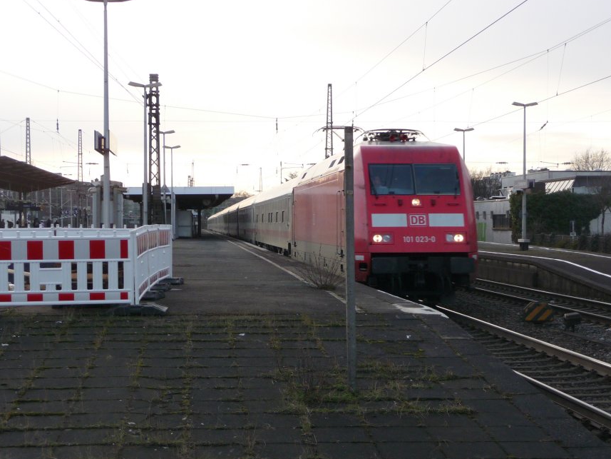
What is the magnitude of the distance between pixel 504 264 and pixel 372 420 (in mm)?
20928

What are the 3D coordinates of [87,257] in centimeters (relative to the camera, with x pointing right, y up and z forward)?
(-252, -32, 849)

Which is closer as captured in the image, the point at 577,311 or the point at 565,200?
the point at 577,311

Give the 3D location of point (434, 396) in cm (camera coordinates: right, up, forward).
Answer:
(108, -140, 608)

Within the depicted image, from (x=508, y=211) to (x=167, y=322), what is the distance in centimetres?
4247

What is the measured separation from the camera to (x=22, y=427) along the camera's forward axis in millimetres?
5267

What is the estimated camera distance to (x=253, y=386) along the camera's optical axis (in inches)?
245

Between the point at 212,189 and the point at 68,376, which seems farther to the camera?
the point at 212,189

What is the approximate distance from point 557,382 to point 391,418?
3.27m

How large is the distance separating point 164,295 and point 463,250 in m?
5.72

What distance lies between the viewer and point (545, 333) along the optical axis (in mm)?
12348

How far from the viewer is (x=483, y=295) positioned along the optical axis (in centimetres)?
1897

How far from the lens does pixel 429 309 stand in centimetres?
939

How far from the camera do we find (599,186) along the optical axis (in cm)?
4600

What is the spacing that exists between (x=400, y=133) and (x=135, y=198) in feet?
115

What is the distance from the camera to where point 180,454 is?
4822 mm

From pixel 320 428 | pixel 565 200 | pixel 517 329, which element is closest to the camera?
pixel 320 428

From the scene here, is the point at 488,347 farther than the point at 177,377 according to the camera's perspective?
Yes

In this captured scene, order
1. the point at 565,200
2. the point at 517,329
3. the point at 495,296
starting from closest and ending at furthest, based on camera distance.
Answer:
the point at 517,329, the point at 495,296, the point at 565,200

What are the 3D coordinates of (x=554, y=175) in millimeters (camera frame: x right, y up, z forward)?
(22367, 4807, 65311)

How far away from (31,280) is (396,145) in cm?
772

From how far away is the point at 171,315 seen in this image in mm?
8750

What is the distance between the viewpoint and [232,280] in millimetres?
13882
